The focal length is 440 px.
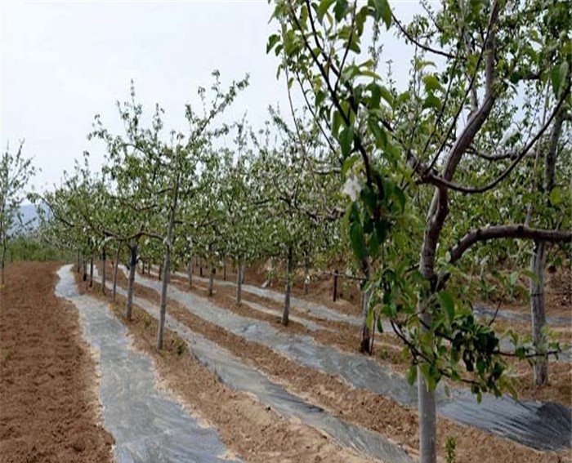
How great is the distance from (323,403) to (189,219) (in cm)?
687

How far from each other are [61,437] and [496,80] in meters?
7.00

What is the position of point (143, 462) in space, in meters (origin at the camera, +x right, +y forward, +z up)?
(-1.91, 5.84, -3.09)

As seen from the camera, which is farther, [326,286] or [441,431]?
[326,286]

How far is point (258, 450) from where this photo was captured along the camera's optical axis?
6355 millimetres

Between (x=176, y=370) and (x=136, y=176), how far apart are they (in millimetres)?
4951

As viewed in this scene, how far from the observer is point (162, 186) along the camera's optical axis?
468 inches

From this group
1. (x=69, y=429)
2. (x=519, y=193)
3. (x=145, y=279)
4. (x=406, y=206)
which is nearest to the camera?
(x=406, y=206)

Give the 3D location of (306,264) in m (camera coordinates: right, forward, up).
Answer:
(0.73, 15.88, -1.22)

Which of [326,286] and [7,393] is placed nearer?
[7,393]

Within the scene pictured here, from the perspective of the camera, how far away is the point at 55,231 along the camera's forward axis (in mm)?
29266

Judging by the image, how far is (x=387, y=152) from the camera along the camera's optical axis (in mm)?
1779

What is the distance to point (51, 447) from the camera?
597 cm

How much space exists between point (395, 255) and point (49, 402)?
25.3 feet

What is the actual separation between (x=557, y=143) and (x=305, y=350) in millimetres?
8338

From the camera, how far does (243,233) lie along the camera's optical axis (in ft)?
59.0

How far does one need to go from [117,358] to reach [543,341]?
35.1 feet

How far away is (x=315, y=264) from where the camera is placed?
14273 mm

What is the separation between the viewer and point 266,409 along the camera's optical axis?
25.0 ft

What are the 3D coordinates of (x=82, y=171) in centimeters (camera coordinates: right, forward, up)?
(-981, 2103, 291)

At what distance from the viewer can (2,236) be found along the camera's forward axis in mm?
26531

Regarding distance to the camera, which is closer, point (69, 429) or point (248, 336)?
point (69, 429)

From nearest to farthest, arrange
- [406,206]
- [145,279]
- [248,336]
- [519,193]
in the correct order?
1. [406,206]
2. [519,193]
3. [248,336]
4. [145,279]
